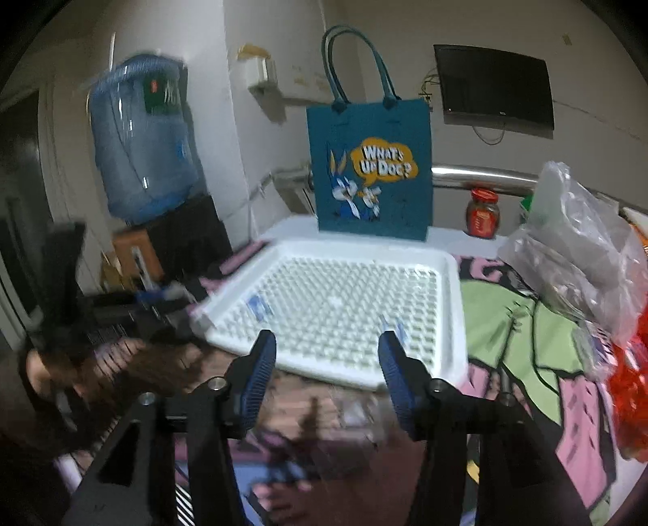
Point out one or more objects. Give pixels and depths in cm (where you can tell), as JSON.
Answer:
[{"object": "blurred clear packet", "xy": [354, 409]}, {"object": "water bottle", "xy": [142, 142]}, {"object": "tray", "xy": [454, 324], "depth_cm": 23.0}]

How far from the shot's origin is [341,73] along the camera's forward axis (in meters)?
0.957

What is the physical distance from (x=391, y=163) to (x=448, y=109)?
1157mm

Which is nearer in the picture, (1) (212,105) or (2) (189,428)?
(2) (189,428)

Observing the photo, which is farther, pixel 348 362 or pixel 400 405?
pixel 348 362

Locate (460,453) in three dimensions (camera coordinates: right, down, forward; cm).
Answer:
(3.6, 4.9, 4.6)

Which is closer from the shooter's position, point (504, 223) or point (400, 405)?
point (400, 405)

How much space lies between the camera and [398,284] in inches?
13.52

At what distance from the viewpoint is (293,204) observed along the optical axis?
30.70 inches

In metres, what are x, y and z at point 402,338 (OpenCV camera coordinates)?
(0.084, 0.073, 0.256)

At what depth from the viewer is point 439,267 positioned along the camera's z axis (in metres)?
0.356

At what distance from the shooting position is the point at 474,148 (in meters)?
1.201

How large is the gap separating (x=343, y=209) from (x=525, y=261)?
15.36 inches

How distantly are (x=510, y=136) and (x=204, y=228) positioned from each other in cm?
168.1

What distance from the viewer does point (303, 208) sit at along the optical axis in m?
0.839

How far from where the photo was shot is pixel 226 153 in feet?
1.803

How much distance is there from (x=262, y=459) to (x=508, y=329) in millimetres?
306

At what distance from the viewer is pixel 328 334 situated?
0.277 meters
